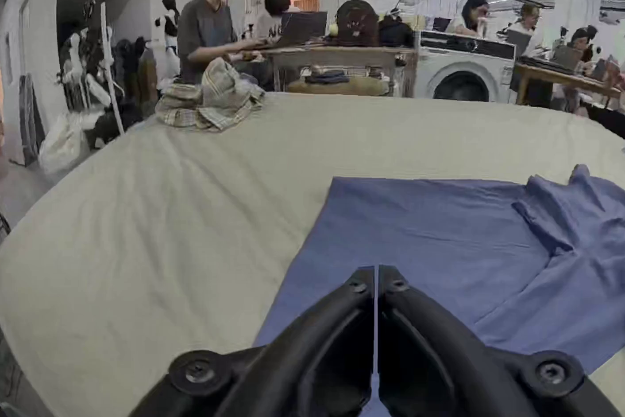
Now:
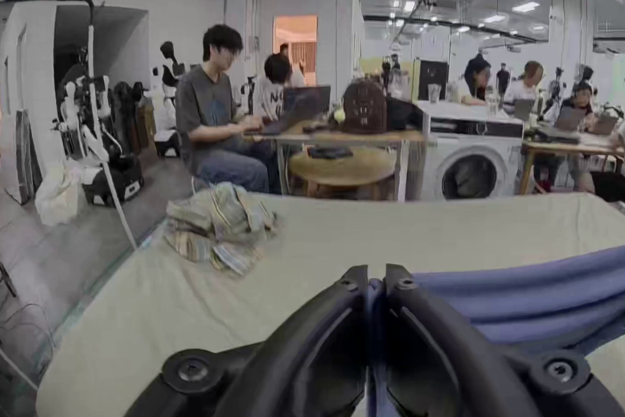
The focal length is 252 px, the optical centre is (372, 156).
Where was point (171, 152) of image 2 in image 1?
hidden
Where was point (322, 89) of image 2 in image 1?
[318, 14]
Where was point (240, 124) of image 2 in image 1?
[237, 43]
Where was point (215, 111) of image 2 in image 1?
[215, 37]
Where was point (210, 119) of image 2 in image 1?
[210, 43]
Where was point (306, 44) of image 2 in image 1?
[309, 1]
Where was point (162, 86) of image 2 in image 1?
[164, 36]
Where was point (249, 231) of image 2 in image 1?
[234, 94]
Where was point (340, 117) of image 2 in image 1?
[333, 31]
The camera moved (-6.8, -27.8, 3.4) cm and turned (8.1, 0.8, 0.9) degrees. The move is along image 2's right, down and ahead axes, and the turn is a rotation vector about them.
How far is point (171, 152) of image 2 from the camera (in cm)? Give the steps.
Same point in image 1: hidden, so can't triangulate
Estimated depth ≈ 265.8 cm
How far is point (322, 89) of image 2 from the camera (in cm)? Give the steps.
Same point in image 1: (318, 14)
Lens distortion: too large to triangulate
Estimated depth ≈ 151.8 cm
